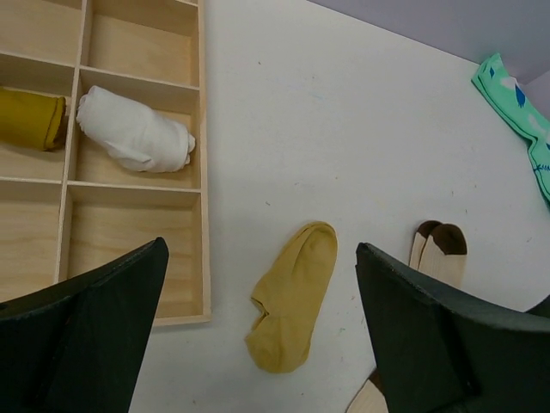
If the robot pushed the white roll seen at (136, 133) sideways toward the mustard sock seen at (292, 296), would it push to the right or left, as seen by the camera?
right
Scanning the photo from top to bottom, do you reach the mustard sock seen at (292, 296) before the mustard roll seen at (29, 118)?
no
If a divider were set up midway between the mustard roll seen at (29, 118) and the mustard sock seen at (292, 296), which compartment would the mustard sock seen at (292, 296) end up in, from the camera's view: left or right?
right
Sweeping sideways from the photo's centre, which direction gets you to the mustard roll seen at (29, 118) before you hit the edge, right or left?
left
